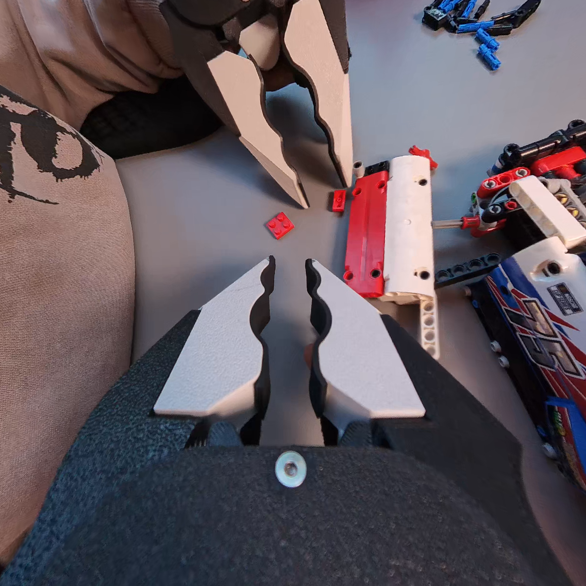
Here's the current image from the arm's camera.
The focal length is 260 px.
1. How long would a straight line from pixel x=193, y=393 to pixel x=484, y=311 be? (Unit: centimeters) No need to be exact. Write numbers in words.
fifteen centimetres
2. I need to know: is pixel x=318, y=426 nearer the camera than pixel x=193, y=393 is? Write 1 for yes and 0 for no.
0
3. Roughly how far is pixel x=401, y=70 from pixel x=318, y=426 in the actual scene? (Unit: centimeters) No need to be exact. Write numbers in words.
twenty-eight centimetres
4. I'm wondering how far pixel x=510, y=215 is from pixel x=426, y=347. (Unit: centimeters) No need to be exact. Write numbers in words.
eight centimetres
5. Say the depth of pixel x=401, y=70. (Unit: centimeters) No need to be exact. Write numbers in words.
twenty-one centimetres
